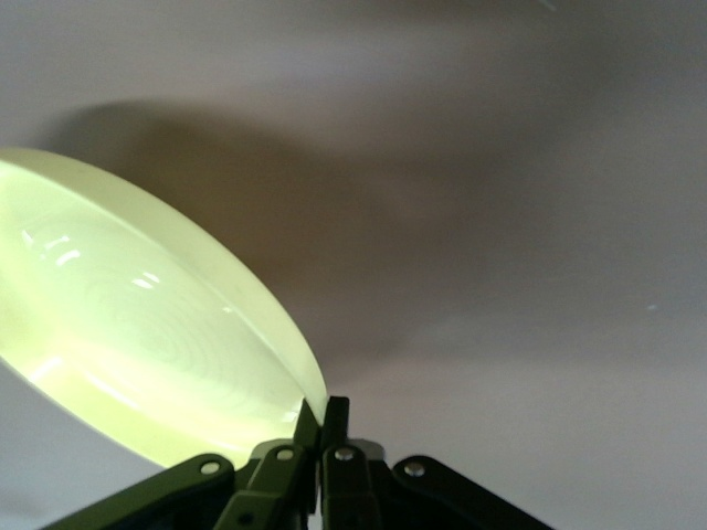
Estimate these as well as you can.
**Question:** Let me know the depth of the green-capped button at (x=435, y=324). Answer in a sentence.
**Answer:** There isn't a green-capped button in this view.

**Question:** What depth would a depth sensor at the camera report for point (x=292, y=440)? Answer in a sentence.
**Answer:** It's roughly 12.8 centimetres from the lens.

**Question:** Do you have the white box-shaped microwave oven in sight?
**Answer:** nope

**Question:** Which is further off, point (x=284, y=455) or point (x=233, y=231)? Answer in a sentence.
**Answer:** Point (x=233, y=231), it's more distant.

